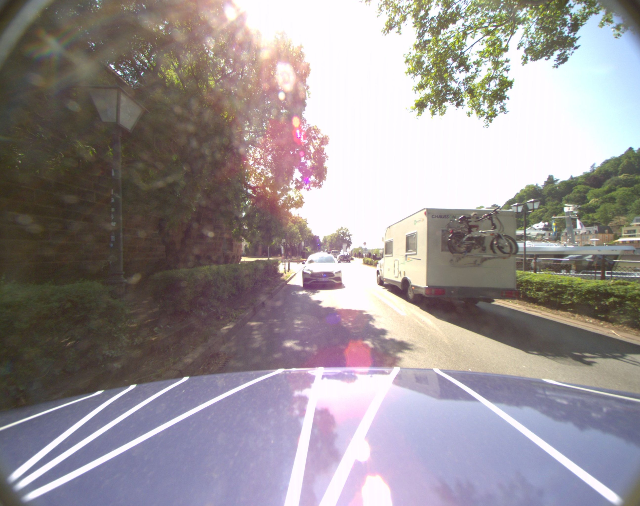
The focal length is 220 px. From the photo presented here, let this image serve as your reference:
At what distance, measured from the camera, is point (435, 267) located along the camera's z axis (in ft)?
16.4

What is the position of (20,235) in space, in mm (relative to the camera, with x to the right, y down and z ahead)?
(-9141, -594, 6820)

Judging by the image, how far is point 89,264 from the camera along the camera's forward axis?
8919 millimetres

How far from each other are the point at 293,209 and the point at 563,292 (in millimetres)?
11650

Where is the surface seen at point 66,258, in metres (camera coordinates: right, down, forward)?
(-9.21, 0.10, 8.13)

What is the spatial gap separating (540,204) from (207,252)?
18.8 m

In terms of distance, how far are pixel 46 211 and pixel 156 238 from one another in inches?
200

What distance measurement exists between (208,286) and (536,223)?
696 cm

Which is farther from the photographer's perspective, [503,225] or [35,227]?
[35,227]

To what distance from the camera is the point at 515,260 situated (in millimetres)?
4165

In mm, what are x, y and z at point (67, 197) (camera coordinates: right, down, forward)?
(-9092, -2086, 8047)

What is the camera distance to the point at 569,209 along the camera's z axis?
21.4m

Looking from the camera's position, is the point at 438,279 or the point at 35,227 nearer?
the point at 438,279

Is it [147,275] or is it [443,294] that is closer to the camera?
[443,294]

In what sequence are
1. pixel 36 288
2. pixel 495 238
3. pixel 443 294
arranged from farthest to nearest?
pixel 36 288 → pixel 443 294 → pixel 495 238

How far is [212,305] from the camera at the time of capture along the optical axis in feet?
16.2

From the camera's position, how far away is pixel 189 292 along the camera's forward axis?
13.5 feet

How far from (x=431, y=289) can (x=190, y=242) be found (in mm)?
12249

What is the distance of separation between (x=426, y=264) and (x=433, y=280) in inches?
17.1

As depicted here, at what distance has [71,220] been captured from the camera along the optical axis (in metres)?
8.27

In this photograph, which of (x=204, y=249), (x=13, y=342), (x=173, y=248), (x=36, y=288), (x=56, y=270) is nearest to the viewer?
(x=13, y=342)

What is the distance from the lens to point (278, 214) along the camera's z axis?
29.3 ft

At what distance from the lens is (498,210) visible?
474 cm
